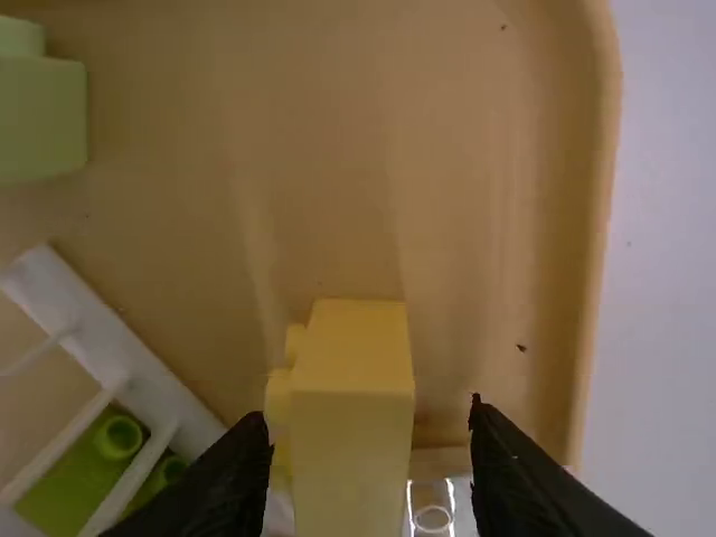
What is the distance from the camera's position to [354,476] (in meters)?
0.07

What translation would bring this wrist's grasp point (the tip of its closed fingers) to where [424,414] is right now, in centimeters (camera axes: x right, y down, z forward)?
(1.3, 0.0, 1.2)

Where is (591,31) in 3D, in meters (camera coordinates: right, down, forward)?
(0.038, -0.042, 0.075)

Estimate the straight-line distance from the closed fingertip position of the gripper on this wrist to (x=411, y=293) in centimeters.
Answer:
3.1

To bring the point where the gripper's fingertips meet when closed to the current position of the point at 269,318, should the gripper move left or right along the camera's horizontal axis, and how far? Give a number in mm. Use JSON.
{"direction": "left", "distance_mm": 23}

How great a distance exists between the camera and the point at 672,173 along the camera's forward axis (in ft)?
0.28

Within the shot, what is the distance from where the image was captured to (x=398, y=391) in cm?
6.8

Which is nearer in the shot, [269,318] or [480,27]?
[480,27]

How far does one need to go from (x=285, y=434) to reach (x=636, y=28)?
9.6 centimetres

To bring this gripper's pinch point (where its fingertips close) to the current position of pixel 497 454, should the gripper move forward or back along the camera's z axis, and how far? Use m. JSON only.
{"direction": "back", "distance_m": 0.019}

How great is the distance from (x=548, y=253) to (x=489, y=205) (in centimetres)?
1.7

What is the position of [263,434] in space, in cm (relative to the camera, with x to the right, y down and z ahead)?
(-2.1, 3.2, 8.7)

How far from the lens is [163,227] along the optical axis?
0.303 feet

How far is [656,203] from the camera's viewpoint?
89 mm

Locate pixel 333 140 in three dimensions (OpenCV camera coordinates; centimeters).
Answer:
(-0.7, -2.6, 8.4)

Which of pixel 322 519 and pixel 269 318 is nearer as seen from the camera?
pixel 322 519

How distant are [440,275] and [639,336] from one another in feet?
0.17

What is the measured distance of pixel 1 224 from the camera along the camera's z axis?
0.09m

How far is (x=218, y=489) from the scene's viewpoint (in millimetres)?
65

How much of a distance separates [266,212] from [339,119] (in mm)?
24

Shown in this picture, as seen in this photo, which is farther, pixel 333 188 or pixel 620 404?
pixel 620 404

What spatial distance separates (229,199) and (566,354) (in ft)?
0.27

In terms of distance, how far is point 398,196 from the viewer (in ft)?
0.29

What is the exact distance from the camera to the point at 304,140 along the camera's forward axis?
8.5cm
